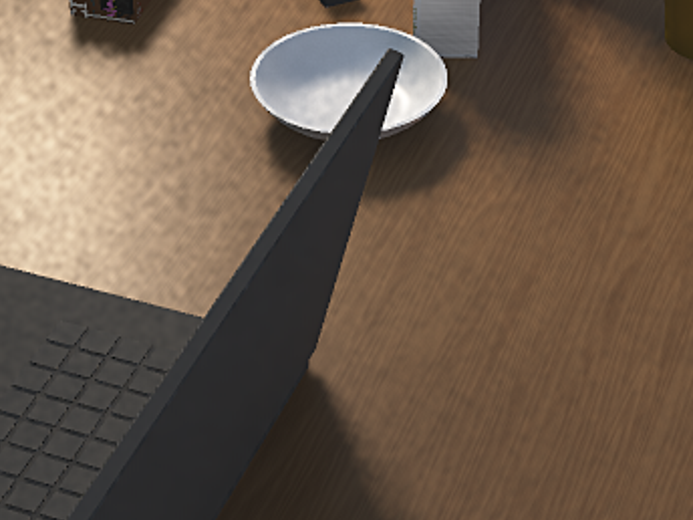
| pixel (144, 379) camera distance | 108 cm |
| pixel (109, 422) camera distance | 105 cm |
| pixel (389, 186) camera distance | 123 cm |
